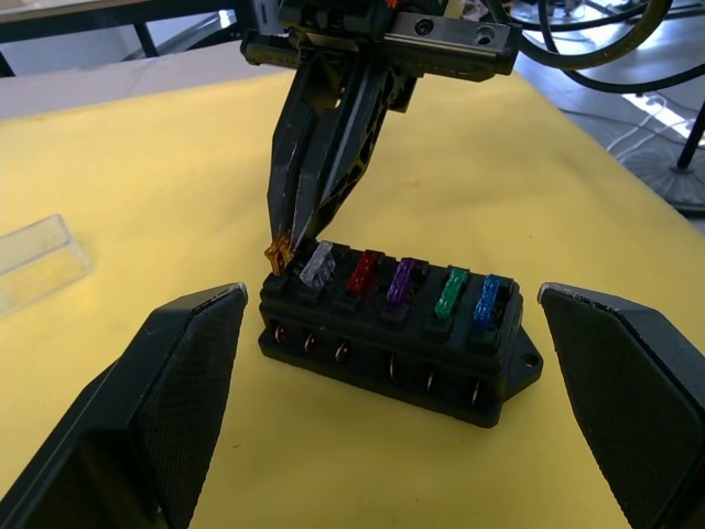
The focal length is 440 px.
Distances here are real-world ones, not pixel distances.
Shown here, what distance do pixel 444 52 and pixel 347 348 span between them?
0.354 ft

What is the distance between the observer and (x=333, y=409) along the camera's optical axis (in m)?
0.156

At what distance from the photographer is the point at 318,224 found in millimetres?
165

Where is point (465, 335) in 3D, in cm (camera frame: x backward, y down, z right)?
(-13.9, 2.4, 3.7)

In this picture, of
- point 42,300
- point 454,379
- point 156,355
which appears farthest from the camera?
point 42,300

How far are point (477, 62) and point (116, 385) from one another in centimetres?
13.9

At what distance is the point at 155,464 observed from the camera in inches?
2.42

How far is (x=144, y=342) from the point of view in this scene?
0.070 metres

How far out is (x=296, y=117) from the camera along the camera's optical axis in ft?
0.528

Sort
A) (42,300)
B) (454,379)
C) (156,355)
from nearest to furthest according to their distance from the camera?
(156,355) → (454,379) → (42,300)

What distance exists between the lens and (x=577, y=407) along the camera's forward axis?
8.7cm

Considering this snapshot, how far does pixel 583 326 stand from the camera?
8.5cm

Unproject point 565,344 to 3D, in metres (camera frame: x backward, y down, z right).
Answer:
(-0.092, 0.018, 0.046)

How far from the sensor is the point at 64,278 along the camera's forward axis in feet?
0.733

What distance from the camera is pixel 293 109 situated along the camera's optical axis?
0.162 meters

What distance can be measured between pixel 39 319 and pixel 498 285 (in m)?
0.213

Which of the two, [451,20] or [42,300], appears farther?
[42,300]

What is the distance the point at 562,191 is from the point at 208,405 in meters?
0.219

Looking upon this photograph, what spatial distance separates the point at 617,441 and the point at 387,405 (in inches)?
3.54

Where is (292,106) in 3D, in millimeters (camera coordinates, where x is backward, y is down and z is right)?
(-163, -58, -22)

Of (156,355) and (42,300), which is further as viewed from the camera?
(42,300)

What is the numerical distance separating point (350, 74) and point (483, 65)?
0.047 m
